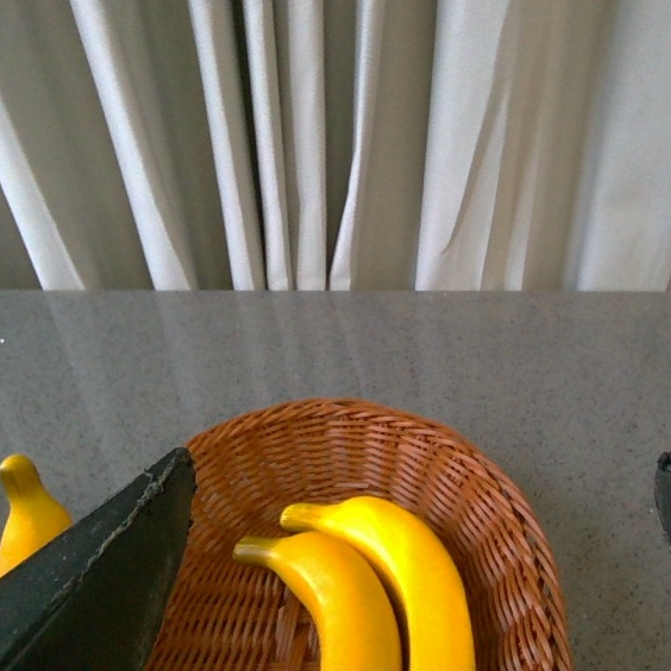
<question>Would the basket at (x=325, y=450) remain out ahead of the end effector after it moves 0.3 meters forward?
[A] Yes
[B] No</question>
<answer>B</answer>
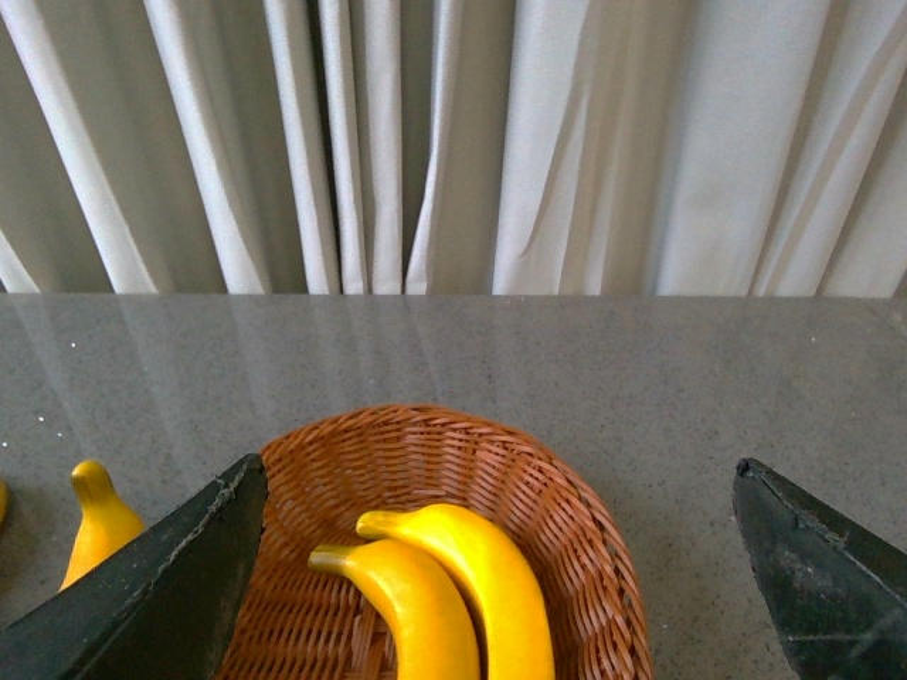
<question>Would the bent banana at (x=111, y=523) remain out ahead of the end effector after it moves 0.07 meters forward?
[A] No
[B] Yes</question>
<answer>B</answer>
